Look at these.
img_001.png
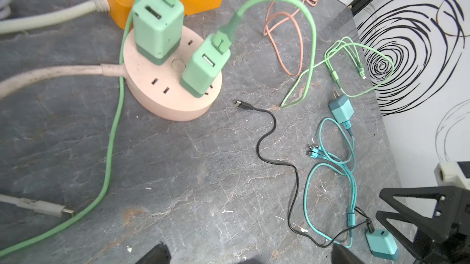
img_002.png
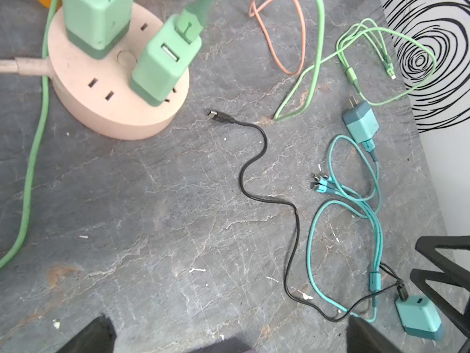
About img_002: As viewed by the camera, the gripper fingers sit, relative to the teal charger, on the left.
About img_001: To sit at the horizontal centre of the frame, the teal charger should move left.
